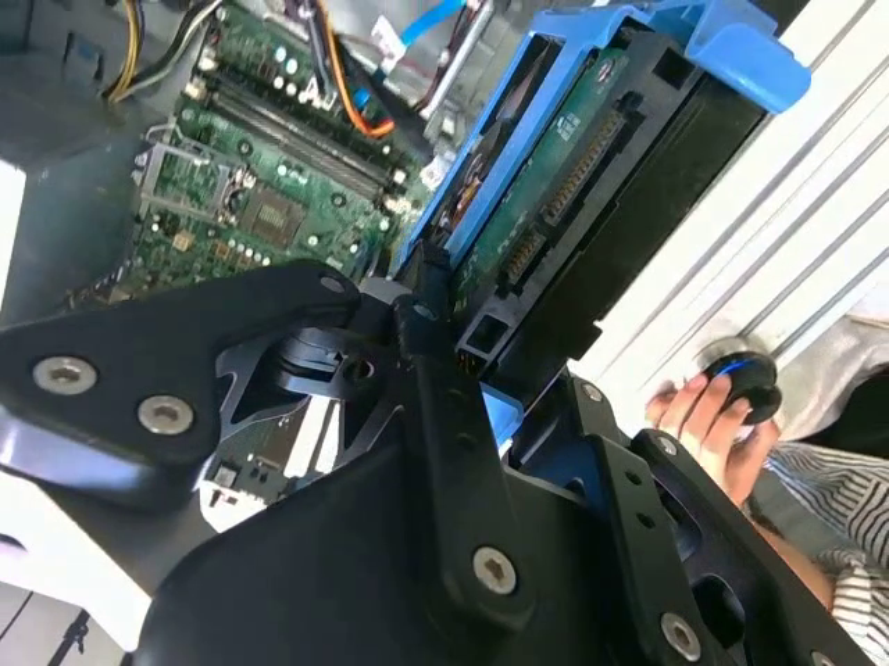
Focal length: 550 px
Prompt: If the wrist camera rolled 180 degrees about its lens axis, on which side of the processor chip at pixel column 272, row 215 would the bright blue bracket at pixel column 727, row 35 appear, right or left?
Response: left

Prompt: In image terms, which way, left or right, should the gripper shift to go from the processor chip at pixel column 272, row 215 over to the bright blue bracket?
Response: right

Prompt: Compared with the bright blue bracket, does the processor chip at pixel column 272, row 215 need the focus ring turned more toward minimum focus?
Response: no

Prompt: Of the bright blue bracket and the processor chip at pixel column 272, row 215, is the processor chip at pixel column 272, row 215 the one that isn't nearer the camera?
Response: yes

